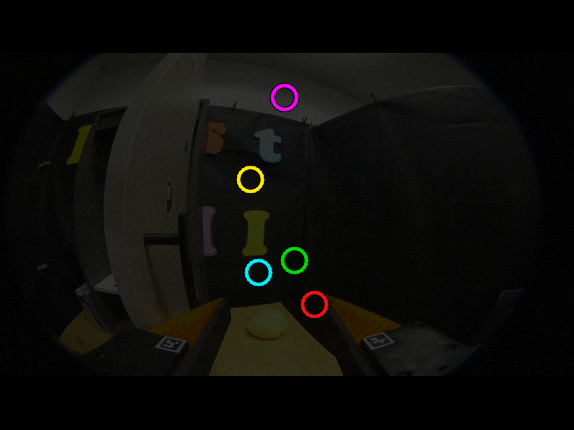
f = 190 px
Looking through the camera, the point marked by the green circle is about 115.7 centimetres away.
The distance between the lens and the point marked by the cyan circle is 106.0 centimetres.
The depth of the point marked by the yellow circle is 101.1 centimetres.
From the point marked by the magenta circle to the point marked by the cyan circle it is 148.7 centimetres.
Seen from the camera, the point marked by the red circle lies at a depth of 101.5 centimetres.
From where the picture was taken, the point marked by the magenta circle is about 119.9 centimetres away.
